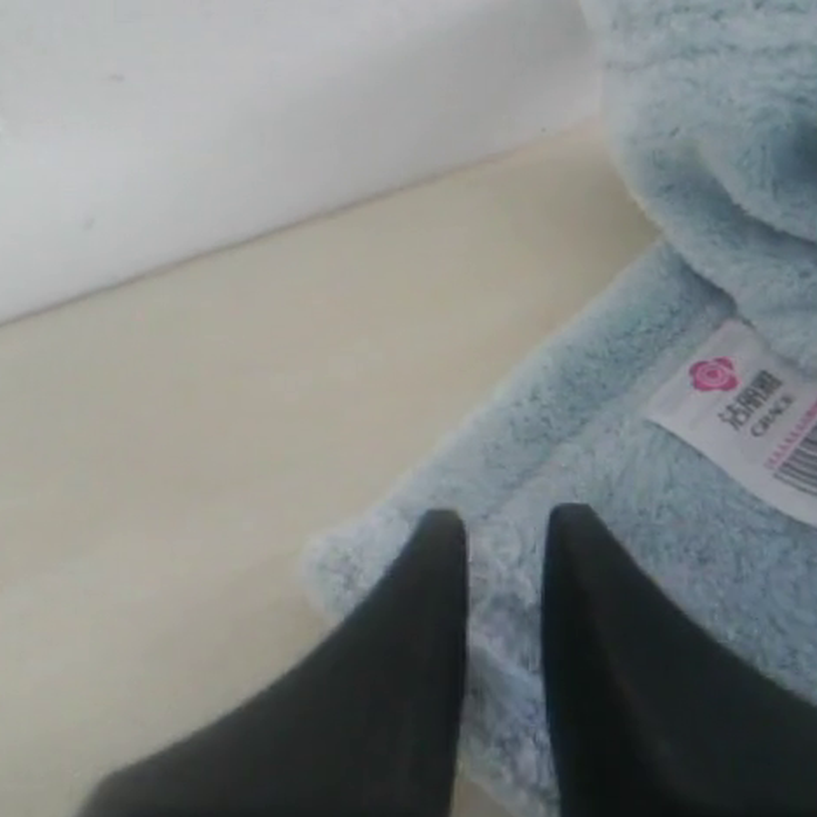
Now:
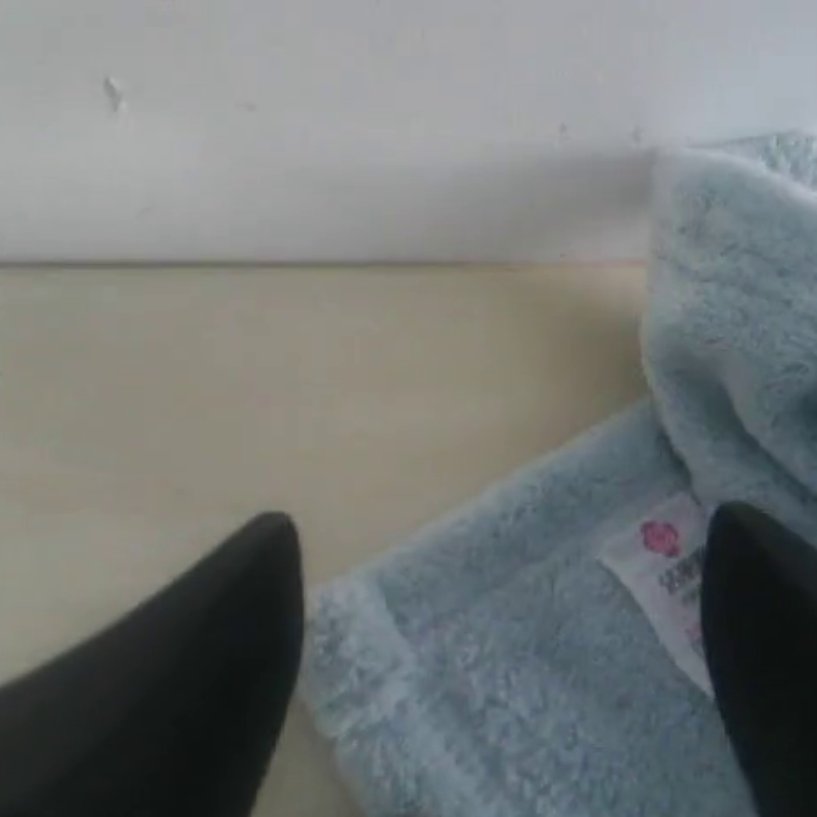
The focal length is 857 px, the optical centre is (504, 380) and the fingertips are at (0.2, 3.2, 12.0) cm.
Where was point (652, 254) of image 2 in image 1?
[597, 73]
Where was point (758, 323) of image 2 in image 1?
[710, 85]
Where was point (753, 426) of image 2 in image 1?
[756, 209]
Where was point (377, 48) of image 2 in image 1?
out of view
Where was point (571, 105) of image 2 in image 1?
out of view
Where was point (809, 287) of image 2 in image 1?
[748, 17]
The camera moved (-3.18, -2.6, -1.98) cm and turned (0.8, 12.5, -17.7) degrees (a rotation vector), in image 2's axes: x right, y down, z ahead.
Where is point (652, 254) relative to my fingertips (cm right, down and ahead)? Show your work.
Match in image 1: (597, 73)
Lens distortion: small
Without the rotation = (597, 73) rotated by (-0.8, -12.5, 17.7) degrees = (498, 103)
Shift in x = 498 - 652 = -154 px
Pixels from centre = 498 - 504 = -6 px
Depth = (focal length · move right - pixels from centre · move ahead) / shift = (857 · (-3.18) - (-6) · (-1.98)) / (-154) = (-2725.26 - 11.88) / (-154) = -2737.14 / (-154) = 17.8 cm
Right of the camera = (x - centre x) · depth / focal length = (652 - 504) · 17.8 / 857 = 3.1 cm
Down from the camera = (y - centre y) · depth / focal length = (254 - 380) · 17.8 / 857 = -2.6 cm
Offset = (right, down, depth) - fingertips = (3.1, -2.6, 17.8) - (0.2, 3.2, 12.0) = (2.9, -5.8, 5.8) cm
Is that point where the fingertips would close? no
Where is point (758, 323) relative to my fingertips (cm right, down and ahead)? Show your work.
Match in image 1: (710, 85)
Lens distortion: small
Without the rotation = (710, 85) rotated by (-0.8, -12.5, 17.7) degrees = (596, 154)
Shift in y = 154 - 323 = -169 px
Pixels from centre = 154 - 380 = -226 px
Depth = (focal length · move down - pixels from centre · move ahead) / shift = (857 · (-2.6) - (-226) · (-1.98)) / (-169) = (-2228.2 - 447.48) / (-169) = -2675.68 / (-169) = 15.8 cm
Right of the camera = (x - centre x) · depth / focal length = (758 - 504) · 15.8 / 857 = 4.7 cm
Down from the camera = (y - centre y) · depth / focal length = (323 - 380) · 15.8 / 857 = -1.1 cm
Offset = (right, down, depth) - fingertips = (4.7, -1.1, 15.8) - (0.2, 3.2, 12.0) = (4.5, -4.3, 3.8) cm
Is that point where the fingertips would close? no
